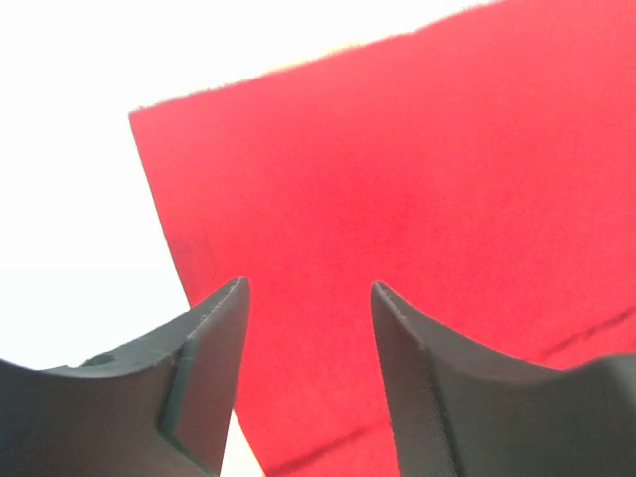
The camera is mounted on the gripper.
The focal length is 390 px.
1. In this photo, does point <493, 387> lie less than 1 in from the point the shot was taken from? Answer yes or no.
No.
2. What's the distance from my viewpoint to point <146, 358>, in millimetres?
Roughly 75 mm.
